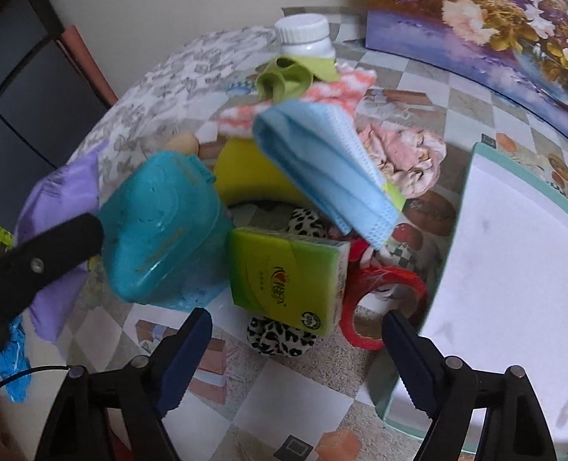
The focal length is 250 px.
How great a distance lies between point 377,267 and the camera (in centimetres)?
13.4

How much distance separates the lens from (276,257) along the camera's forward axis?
0.120 m

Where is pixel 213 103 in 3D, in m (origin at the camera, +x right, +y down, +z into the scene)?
(-0.097, -0.175, 0.302)

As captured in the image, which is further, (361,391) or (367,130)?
(367,130)

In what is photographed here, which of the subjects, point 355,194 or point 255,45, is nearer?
point 355,194

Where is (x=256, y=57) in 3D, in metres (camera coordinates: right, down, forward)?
(-0.049, -0.294, 0.347)

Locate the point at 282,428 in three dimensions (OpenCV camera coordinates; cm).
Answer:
(-0.2, 13.7, 13.3)

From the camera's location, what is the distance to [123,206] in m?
0.126

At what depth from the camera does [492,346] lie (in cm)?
12.0

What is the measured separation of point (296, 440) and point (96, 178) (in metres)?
0.197

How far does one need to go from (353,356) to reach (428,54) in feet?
1.326

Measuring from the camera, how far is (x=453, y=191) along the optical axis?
0.181 meters

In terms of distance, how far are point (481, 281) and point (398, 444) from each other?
13.6 centimetres

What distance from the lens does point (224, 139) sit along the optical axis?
0.852ft

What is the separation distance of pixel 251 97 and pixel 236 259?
9.62 inches

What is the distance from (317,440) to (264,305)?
0.108m

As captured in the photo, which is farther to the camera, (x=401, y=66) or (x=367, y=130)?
(x=401, y=66)

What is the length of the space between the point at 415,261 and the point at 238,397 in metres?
0.165

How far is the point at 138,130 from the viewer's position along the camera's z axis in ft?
1.069

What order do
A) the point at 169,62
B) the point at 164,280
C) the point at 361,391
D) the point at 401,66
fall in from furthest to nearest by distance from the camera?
the point at 169,62
the point at 401,66
the point at 361,391
the point at 164,280

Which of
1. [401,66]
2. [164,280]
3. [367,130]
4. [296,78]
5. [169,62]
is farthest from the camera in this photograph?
[169,62]

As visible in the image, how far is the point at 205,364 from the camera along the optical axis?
0.537 ft

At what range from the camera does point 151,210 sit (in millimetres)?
119
